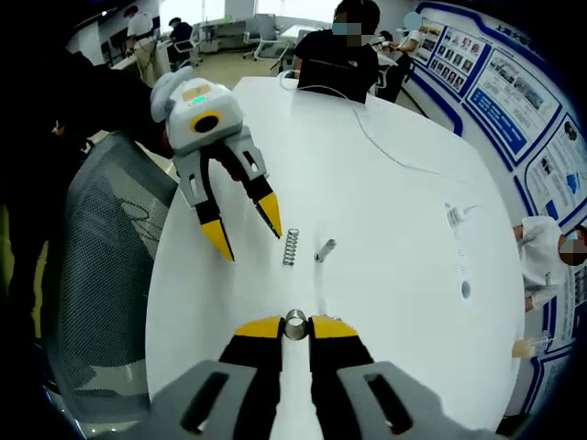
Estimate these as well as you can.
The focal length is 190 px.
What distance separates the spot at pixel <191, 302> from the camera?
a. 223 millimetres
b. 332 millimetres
a.
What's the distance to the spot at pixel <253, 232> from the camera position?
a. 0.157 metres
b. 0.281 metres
b.
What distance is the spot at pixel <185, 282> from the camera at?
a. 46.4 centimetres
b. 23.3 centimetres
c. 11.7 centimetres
b.
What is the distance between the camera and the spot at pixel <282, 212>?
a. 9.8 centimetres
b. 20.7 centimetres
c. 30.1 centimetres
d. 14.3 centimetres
c.
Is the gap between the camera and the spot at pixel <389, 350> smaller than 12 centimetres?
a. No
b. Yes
a.
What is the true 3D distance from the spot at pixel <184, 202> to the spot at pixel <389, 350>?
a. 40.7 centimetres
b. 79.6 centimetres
a.
